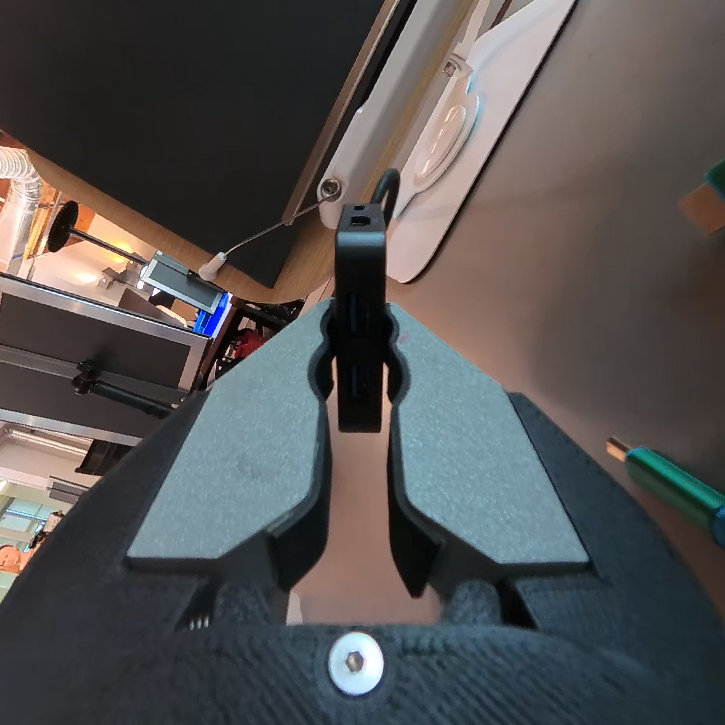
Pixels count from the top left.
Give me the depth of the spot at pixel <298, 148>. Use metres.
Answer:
0.239
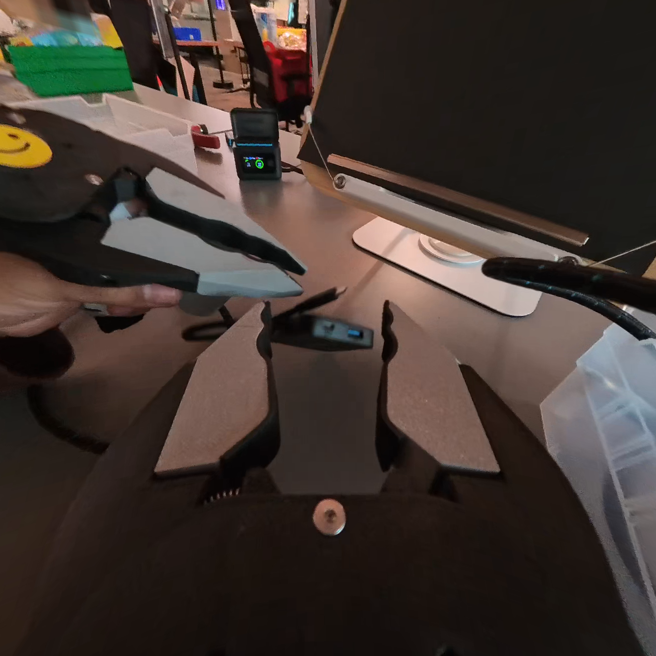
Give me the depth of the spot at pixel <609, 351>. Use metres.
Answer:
0.156
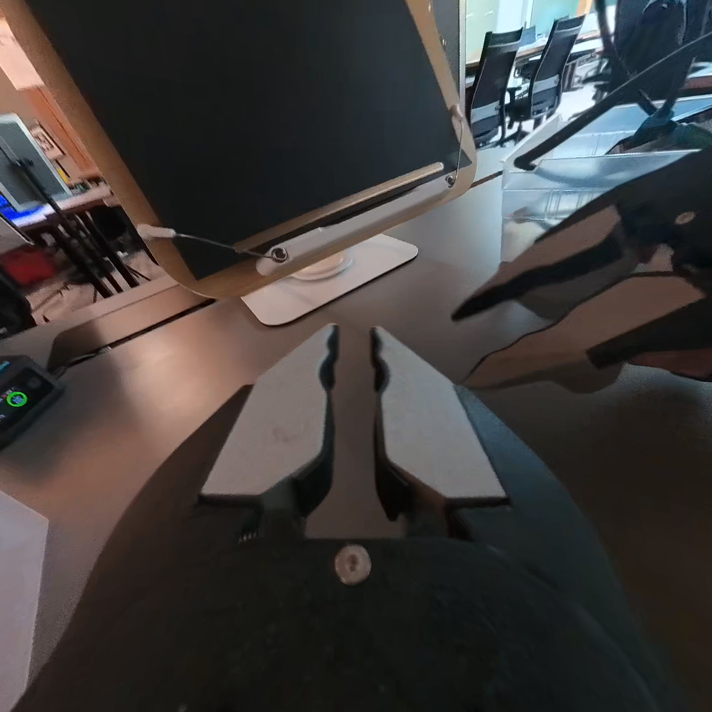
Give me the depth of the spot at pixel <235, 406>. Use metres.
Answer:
0.086
